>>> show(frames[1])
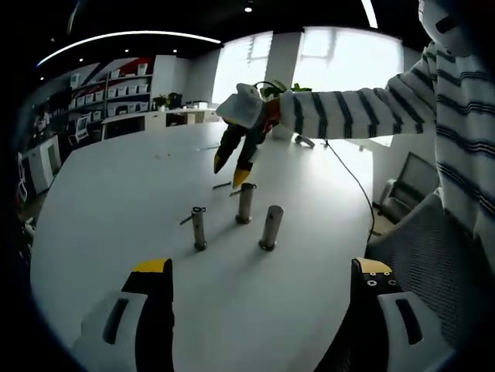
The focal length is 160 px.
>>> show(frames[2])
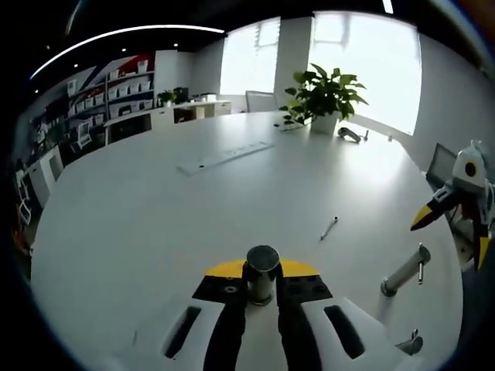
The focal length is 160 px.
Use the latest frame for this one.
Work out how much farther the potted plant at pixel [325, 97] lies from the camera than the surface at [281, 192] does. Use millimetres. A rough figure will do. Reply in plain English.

Roughly 355 mm farther from the camera.

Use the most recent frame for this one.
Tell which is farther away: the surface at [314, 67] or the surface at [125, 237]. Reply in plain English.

The surface at [314, 67], by depth.

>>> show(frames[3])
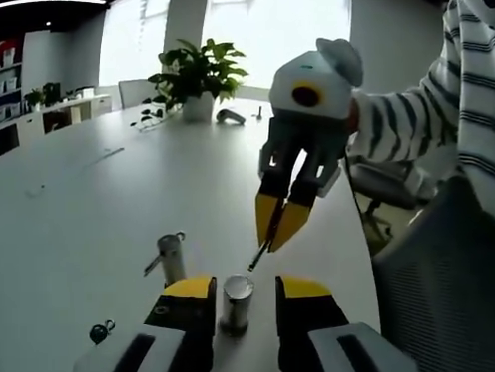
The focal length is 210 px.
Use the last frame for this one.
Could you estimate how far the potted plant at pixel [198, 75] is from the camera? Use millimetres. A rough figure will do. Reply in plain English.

It's 737 mm away.

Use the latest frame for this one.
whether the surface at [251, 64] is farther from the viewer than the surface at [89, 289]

yep

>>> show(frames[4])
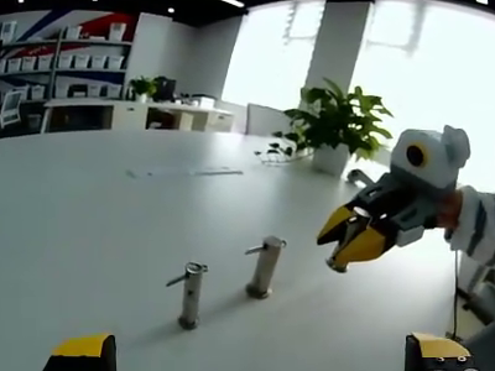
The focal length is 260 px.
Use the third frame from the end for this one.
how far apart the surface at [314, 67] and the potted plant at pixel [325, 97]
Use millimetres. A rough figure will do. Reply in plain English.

About 174 mm apart.

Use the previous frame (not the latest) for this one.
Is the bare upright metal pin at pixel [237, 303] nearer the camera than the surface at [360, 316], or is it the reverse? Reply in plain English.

The bare upright metal pin at pixel [237, 303] is closer to the camera.

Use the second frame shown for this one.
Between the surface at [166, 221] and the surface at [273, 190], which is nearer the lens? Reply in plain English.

I'd say the surface at [166, 221].

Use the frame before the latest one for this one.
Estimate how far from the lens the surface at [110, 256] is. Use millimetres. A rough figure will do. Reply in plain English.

197 mm from the camera.

